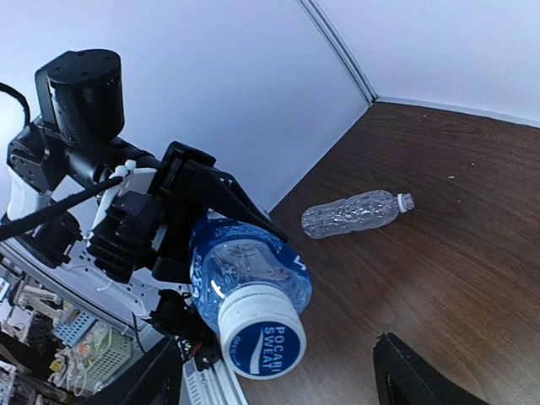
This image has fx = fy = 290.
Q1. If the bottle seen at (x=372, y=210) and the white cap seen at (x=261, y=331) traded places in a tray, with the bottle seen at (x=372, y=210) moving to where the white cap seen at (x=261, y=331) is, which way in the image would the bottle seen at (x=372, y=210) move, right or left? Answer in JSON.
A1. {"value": "left"}

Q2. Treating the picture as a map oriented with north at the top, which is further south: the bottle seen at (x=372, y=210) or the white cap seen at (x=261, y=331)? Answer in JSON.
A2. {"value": "the white cap"}

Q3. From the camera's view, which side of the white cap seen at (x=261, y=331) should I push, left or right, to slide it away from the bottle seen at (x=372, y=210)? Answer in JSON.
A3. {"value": "right"}

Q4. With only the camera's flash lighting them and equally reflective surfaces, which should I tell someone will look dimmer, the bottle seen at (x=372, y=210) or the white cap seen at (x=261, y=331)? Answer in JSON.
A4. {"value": "the bottle"}

